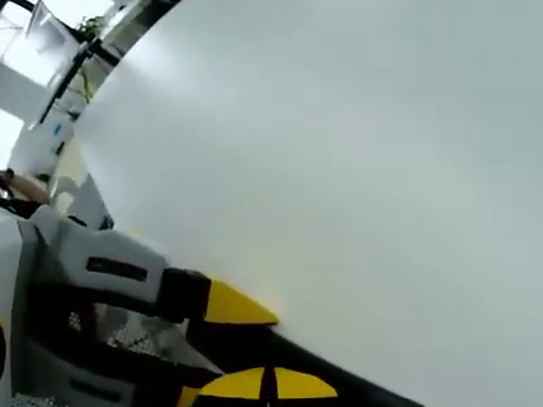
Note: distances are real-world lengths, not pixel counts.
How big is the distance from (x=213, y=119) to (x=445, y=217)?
203 millimetres

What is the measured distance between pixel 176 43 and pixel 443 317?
1.686ft

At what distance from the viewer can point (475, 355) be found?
0.282 feet

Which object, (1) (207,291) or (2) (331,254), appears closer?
(1) (207,291)

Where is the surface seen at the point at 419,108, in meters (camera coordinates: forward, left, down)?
(0.150, -0.098, -0.067)

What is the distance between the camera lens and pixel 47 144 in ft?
7.619

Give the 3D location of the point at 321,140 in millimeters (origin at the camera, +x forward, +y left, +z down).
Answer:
(173, -34, -43)

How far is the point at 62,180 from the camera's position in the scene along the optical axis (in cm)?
74.6

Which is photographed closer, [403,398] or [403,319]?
[403,398]

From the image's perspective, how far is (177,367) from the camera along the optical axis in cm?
11.1

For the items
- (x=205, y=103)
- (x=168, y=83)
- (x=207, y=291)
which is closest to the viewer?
(x=207, y=291)

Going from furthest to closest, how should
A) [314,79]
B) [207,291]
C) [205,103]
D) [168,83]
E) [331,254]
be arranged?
[168,83], [205,103], [314,79], [331,254], [207,291]

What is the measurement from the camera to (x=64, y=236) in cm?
8.0

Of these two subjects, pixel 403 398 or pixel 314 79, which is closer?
pixel 403 398

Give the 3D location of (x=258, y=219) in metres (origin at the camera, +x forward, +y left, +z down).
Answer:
(0.171, 0.008, 0.011)

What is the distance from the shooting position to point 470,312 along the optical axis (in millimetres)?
96

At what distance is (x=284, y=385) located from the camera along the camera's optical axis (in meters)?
0.076

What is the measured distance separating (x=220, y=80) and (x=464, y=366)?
31.1 centimetres

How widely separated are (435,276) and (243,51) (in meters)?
0.282

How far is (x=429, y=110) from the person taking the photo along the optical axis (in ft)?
0.480

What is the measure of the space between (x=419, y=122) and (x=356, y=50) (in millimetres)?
95

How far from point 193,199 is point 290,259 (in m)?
0.097

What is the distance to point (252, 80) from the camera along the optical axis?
234 mm
